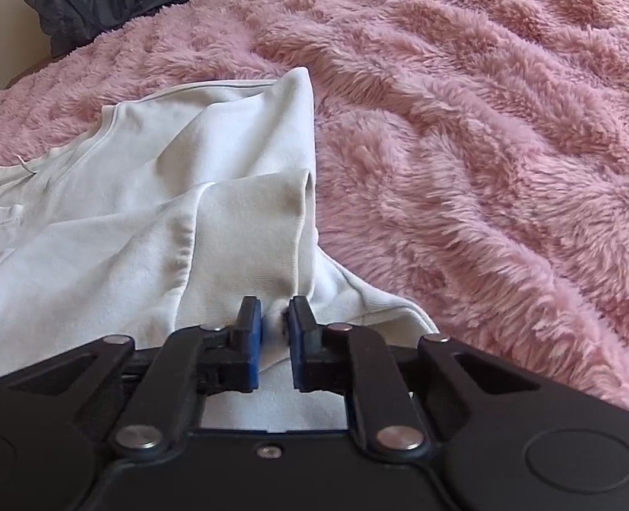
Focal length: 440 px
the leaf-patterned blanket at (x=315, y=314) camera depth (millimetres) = No leaf-patterned blanket visible
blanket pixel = (x=534, y=89)
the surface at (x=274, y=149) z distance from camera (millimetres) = 241
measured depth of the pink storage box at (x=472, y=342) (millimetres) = Not in the image
